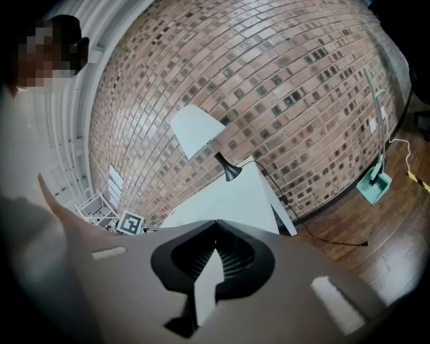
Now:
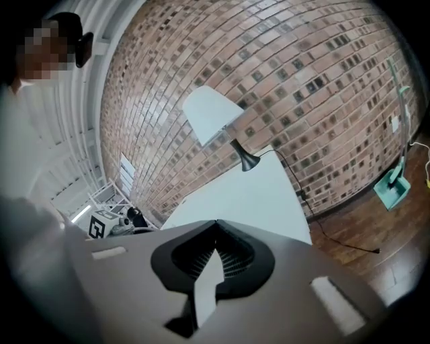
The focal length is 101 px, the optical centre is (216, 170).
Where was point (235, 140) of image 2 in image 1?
[218, 153]
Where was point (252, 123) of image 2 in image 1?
[235, 137]
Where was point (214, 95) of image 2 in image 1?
[199, 113]
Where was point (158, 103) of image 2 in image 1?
[148, 117]
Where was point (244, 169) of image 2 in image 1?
[227, 179]
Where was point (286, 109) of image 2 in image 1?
[265, 122]
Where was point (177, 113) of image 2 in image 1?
[165, 128]
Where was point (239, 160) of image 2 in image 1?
[223, 171]
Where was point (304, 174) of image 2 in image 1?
[285, 180]
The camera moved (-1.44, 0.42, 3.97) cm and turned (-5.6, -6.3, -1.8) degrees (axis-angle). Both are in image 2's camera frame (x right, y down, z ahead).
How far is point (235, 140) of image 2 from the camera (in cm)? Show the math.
Same point in image 1: (218, 153)
Lens distortion: small
With the camera's turn undone = (218, 153) rotated by (5.6, 6.3, 1.8) degrees = (230, 143)
Disparity in x = 230 − 235 = -5 px, too small to triangulate
Depth by eye ≈ 40.6 cm
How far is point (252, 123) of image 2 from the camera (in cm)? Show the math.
Same point in image 1: (235, 137)
Lens distortion: small
With the camera's turn undone = (235, 137) rotated by (5.6, 6.3, 1.8) degrees = (249, 125)
Disparity in x = 249 − 252 = -3 px, too small to triangulate
Depth by eye ≈ 45.0 cm
